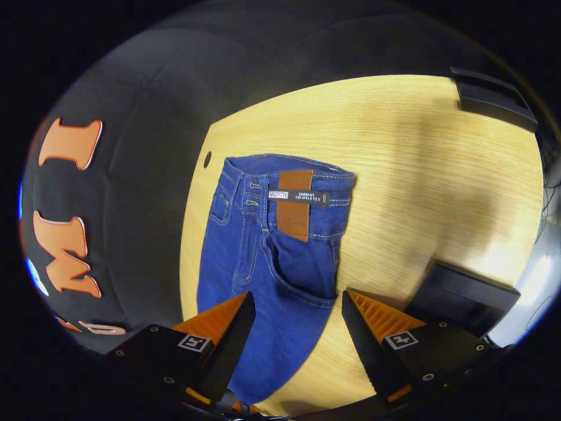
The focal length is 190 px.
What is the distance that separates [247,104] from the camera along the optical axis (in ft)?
2.00

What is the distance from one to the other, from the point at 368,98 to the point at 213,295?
1.395 feet

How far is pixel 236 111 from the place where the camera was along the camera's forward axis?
0.60 metres

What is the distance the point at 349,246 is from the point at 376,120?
5.15 inches

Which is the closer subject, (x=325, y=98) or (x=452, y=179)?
(x=452, y=179)

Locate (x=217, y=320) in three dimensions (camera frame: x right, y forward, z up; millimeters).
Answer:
(-42, 94, -78)

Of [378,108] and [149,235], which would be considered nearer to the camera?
[378,108]

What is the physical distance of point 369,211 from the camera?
134 mm

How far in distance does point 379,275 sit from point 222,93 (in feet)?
2.42

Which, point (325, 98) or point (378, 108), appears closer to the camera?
point (378, 108)

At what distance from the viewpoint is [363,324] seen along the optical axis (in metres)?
0.08

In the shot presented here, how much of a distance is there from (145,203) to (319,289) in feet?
1.92

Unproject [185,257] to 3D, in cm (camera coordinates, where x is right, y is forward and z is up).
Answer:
(-31.5, 54.1, -17.1)

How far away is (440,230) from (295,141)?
0.19 meters

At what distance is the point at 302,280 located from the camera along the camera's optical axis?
15.9 cm

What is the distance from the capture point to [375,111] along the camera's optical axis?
0.14 meters

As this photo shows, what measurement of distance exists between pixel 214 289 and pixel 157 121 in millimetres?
553

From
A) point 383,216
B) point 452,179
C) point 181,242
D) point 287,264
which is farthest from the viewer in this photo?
point 181,242

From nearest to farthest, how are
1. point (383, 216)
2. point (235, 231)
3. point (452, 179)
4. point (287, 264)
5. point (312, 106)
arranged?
point (452, 179)
point (383, 216)
point (287, 264)
point (312, 106)
point (235, 231)

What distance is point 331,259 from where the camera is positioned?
0.466 feet

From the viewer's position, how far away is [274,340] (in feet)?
0.56

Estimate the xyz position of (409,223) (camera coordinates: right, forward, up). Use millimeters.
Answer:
(90, 108, -10)

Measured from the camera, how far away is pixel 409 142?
112 millimetres
